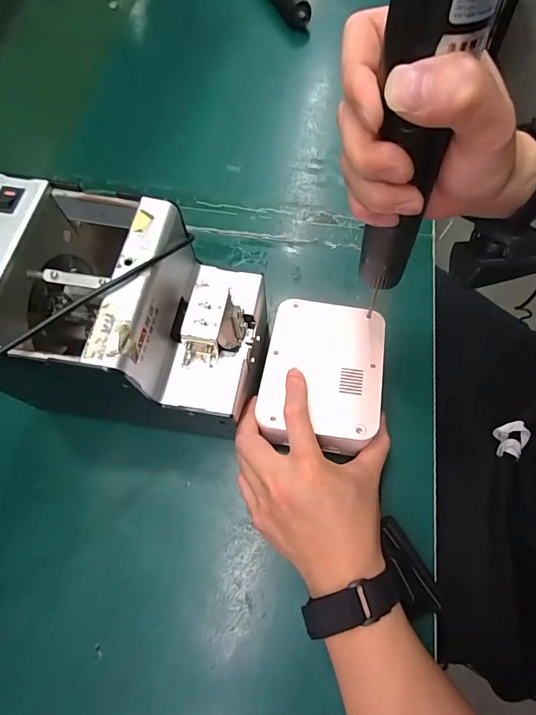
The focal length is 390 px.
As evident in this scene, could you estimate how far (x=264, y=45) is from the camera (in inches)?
24.05

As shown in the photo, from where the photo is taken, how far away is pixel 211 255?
44.1cm

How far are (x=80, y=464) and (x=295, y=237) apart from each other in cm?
31.0

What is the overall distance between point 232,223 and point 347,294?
155 millimetres

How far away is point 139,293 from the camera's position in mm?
252

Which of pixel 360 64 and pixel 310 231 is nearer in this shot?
pixel 360 64

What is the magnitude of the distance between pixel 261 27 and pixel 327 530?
697 mm

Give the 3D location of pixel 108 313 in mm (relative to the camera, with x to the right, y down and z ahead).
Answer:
(-91, -24, 244)

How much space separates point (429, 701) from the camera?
215mm

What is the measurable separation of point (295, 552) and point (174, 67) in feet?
2.358

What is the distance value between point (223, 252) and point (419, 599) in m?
0.375

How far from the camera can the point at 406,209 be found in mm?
208

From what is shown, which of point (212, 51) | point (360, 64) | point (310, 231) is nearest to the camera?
point (360, 64)

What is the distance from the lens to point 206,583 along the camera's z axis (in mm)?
312

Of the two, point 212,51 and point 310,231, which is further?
point 212,51

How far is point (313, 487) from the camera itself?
25.7cm

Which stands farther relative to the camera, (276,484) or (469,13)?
(276,484)

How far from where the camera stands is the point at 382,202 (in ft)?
0.684

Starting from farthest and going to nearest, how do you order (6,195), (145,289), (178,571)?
(178,571) → (6,195) → (145,289)

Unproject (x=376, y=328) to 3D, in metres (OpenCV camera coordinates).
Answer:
(0.100, -0.024, 0.339)

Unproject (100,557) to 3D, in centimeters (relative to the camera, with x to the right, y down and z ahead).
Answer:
(-13.2, 16.3, 32.5)

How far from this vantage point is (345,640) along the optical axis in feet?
0.806

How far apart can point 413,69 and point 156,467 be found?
1.068 feet
